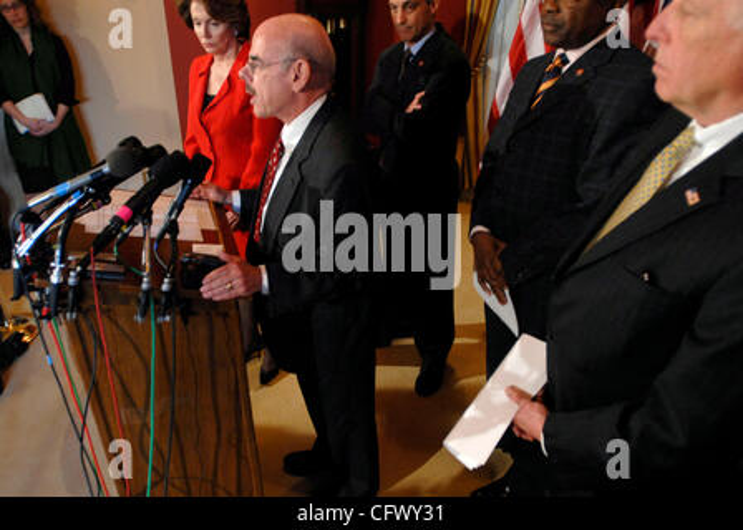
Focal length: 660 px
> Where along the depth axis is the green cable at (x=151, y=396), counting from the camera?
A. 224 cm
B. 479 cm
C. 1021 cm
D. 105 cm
A
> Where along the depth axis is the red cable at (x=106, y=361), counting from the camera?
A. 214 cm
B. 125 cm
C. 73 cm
A
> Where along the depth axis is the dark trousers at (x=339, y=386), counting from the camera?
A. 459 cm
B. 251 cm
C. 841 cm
B
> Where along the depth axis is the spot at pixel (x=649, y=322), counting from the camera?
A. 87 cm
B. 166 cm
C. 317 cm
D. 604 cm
B
